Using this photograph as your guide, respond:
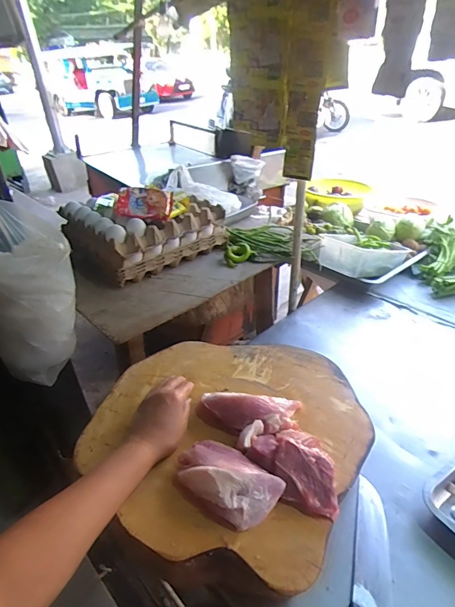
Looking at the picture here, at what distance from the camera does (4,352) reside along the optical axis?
69.9 cm

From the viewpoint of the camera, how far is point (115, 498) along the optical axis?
454 mm

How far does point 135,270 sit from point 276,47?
1.631ft

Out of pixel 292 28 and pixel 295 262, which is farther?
pixel 295 262

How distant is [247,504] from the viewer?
0.461m

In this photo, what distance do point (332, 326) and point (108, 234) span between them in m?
0.551

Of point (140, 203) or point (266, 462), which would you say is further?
point (140, 203)

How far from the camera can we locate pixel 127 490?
46.9cm

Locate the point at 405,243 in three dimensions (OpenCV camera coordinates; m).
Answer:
(0.539, -0.183, 1.170)

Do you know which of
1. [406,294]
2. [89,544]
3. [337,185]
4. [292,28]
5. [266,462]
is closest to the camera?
[89,544]

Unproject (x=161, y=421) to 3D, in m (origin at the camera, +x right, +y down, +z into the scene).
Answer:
(-0.091, 0.162, 0.531)

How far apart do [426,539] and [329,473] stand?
20.2cm

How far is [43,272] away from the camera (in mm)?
659

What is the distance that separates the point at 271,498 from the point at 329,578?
0.487 feet

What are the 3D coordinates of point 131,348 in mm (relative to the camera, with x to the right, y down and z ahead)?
(-226, 105, 907)

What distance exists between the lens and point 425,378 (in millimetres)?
796

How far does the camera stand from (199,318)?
2.947 feet

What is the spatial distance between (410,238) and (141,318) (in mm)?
874

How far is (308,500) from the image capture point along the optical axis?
0.467m

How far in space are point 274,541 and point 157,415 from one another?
214 millimetres

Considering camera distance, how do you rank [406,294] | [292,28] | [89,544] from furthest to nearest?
1. [406,294]
2. [292,28]
3. [89,544]

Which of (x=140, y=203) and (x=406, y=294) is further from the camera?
(x=406, y=294)

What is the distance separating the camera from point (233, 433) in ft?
1.875
